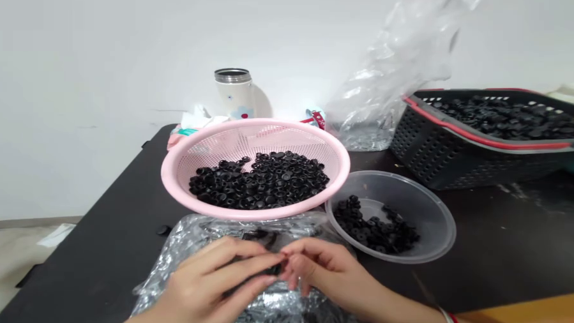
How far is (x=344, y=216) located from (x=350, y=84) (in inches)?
12.71

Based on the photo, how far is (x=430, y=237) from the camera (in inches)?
10.36

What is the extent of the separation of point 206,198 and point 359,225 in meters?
0.233

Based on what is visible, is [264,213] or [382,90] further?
[382,90]

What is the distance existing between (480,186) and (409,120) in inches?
9.19

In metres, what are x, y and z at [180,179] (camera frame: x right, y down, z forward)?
(-0.158, 0.036, 0.318)

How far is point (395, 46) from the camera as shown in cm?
31.7

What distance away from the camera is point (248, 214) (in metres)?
0.257

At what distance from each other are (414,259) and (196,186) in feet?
1.034

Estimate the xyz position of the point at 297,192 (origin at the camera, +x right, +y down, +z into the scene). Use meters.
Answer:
(0.019, 0.072, 0.356)

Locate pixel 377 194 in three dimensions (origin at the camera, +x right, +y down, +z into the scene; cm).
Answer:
(17.4, 8.3, 37.3)

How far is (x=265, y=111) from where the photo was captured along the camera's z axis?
560 mm

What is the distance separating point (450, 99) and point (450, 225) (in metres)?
0.377

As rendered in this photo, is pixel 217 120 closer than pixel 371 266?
No

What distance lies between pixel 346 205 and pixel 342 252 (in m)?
0.142

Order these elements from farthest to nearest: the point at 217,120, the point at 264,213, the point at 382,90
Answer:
the point at 217,120
the point at 382,90
the point at 264,213

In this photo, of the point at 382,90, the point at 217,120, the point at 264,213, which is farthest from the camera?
the point at 217,120

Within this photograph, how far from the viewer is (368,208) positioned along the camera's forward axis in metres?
0.358

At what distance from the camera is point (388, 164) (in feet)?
1.508

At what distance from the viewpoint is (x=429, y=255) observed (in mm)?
218

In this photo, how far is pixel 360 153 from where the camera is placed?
490 millimetres

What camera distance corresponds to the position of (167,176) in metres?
0.292
